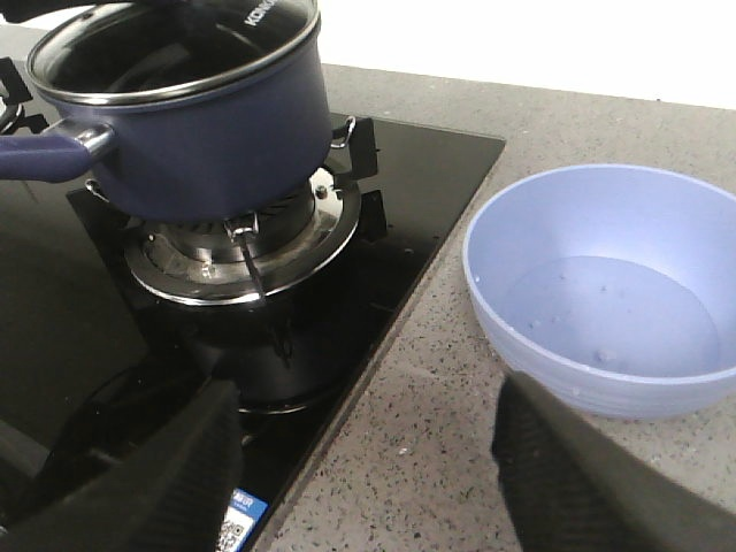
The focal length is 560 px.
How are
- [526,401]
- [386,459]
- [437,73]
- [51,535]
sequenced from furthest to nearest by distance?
1. [437,73]
2. [386,459]
3. [526,401]
4. [51,535]

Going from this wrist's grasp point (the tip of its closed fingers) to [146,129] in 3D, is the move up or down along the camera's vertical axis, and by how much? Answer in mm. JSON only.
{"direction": "up", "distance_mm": 99}

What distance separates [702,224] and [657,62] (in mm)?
257

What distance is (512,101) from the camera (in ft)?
1.71

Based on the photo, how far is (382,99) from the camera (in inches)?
21.86

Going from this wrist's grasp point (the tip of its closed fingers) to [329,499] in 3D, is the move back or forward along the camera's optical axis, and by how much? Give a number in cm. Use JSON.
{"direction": "forward", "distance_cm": 15.4}

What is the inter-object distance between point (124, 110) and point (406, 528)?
0.24 meters

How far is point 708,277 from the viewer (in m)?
0.30

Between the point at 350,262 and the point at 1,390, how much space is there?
225 millimetres

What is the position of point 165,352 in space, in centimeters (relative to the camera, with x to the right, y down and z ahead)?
(-12.7, 5.4, 34.6)

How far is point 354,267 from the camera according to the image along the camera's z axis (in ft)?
1.25

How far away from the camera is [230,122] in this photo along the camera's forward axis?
292mm

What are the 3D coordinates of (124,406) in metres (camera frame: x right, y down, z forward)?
(-0.140, 0.080, 0.320)

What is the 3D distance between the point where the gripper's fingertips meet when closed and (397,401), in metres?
0.19

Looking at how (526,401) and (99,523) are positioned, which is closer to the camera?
(99,523)

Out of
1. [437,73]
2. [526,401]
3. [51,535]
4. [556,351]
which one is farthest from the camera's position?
[437,73]

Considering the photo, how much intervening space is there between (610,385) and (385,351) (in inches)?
5.44

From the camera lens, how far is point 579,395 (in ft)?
0.79

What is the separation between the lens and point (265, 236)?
367mm

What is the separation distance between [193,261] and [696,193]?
1.000ft

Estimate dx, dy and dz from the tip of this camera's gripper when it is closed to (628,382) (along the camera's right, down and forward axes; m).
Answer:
(0.098, 0.014, 0.101)

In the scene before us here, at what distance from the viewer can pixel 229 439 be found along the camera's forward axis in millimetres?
104

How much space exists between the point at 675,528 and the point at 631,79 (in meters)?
0.53

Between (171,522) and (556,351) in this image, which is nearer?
(171,522)

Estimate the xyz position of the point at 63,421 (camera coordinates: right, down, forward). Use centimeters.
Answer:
(-17.3, 8.8, 31.8)

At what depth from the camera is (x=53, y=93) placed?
28.6 centimetres

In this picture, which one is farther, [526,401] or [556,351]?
[556,351]
